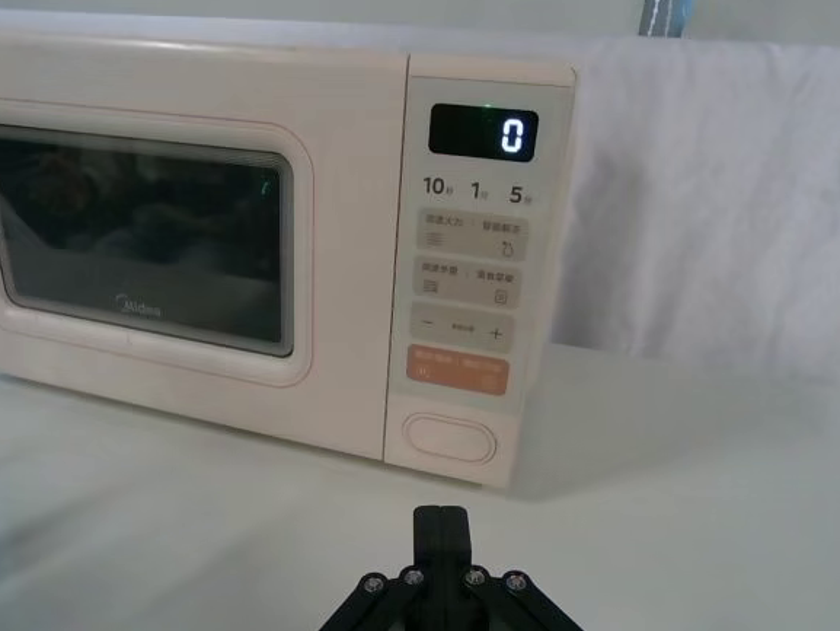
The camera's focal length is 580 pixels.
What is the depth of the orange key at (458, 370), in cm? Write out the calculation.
Physical size ≈ 5.8 cm
Endpoints: (408, 361), (507, 379)
Size in the image = √((507 - 408)² + (379 - 361)²) = 101 px
Depth = focal length · physical size / size in the image = 580 · 5.8 / 101 = 33.3 cm
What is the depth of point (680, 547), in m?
0.340
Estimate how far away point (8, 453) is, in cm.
36.9
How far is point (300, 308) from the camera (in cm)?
35.0
